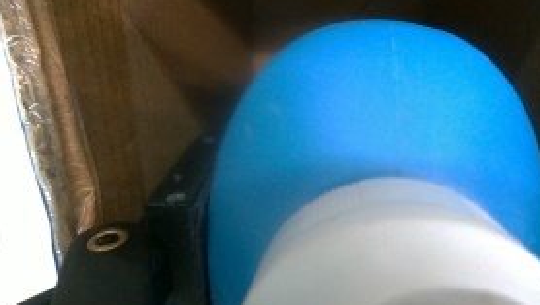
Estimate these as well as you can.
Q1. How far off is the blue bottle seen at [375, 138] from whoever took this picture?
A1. ~69 mm.

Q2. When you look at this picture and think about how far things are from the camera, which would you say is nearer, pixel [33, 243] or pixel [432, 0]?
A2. Pixel [432, 0].

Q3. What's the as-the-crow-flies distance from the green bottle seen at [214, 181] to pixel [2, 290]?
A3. Green bottle not visible.

